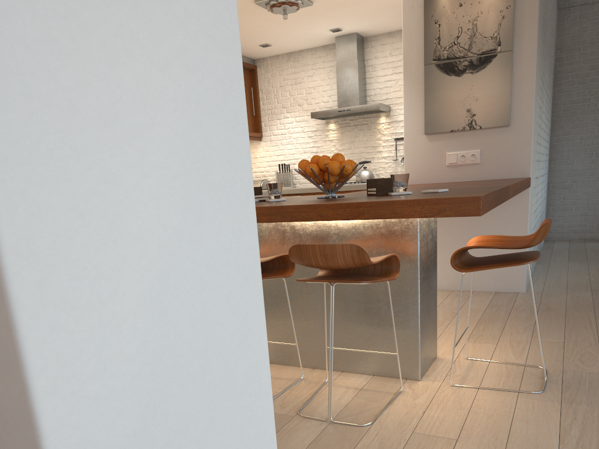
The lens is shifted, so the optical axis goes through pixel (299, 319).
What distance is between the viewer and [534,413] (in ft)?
7.08

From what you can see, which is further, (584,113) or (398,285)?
(584,113)

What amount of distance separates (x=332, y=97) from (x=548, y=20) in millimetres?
3152

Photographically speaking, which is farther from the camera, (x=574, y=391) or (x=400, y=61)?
(x=400, y=61)

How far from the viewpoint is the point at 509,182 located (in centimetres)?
305

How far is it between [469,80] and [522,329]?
204 cm

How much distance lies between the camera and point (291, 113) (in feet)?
24.9

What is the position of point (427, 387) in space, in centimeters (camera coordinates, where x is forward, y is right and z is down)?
(249, 62, 33)

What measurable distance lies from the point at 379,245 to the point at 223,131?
1.80 metres

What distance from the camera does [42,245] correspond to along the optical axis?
0.50 m

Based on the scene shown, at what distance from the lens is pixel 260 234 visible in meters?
2.78

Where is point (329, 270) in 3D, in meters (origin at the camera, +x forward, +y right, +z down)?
(2.45, 0.14, -0.23)

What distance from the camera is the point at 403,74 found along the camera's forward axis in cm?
418

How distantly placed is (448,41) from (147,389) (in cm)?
421

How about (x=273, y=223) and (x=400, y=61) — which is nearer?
(x=273, y=223)

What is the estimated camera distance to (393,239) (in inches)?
96.2

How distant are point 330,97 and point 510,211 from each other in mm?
4121

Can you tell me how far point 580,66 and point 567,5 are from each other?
2.42ft

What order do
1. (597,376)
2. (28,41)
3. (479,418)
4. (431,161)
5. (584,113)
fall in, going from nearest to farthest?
(28,41)
(479,418)
(597,376)
(431,161)
(584,113)

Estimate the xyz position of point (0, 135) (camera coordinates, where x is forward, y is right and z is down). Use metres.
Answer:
(0.46, -0.27, -0.17)

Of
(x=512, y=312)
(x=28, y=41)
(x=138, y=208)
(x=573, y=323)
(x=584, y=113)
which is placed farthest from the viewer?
(x=584, y=113)

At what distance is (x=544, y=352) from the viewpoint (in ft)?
9.30

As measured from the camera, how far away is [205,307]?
740 mm
